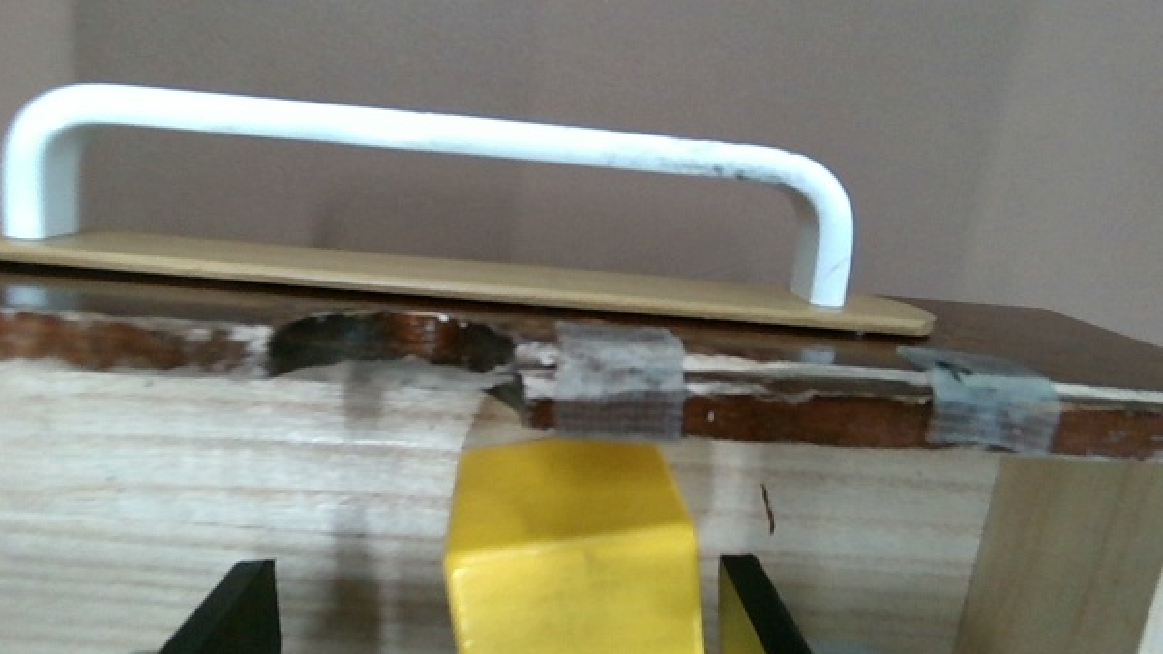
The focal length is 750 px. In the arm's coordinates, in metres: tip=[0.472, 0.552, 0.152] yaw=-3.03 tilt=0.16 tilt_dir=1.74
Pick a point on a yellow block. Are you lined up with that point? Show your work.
Yellow block: at (571, 554)
Spot straight below the gripper: (499, 569)
Offset right in the picture ≈ 0.015 m
Offset up in the picture ≈ 0.018 m
Picture right, in the arm's axes = (cos(yaw), sin(yaw)) = (cos(-3.03), sin(-3.03)) = (-0.994, -0.111)
Picture up, in the arm's axes = (-sin(yaw), cos(yaw)) = (0.111, -0.994)
Move = offset right · picture right + offset up · picture up = 0.015 · (-0.994, -0.111) + 0.018 · (0.111, -0.994) = (-0.013, -0.020) m
New position = tip + move = (0.472, 0.552) + (-0.013, -0.020) = (0.459, 0.532) m
Distance to move = √((-0.013)² + (-0.020)²) = 0.024 m
Lined up (within 0.02 m)? 0.024 ≥ 0.02, so no
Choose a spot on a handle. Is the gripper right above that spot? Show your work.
Handle: at (43, 149)
Spot straight below the gripper: (499, 569)
Offset right in the picture ≈ -0.083 m
Offset up in the picture ≈ 0.092 m
Picture right, in the arm's axes = (cos(yaw), sin(yaw)) = (cos(-3.03), sin(-3.03)) = (-0.994, -0.111)
Picture up, in the arm's axes = (-sin(yaw), cos(yaw)) = (0.111, -0.994)
Move = offset right · picture right + offset up · picture up = -0.083 · (-0.994, -0.111) + 0.092 · (0.111, -0.994) = (0.093, -0.082) m
New position = tip + move = (0.472, 0.552) + (0.093, -0.082) = (0.565, 0.470) m
Distance to move = √(0.093² + (-0.082)²) = 0.124 m
Lined up (within 0.02 m)? 0.124 ≥ 0.02, so no
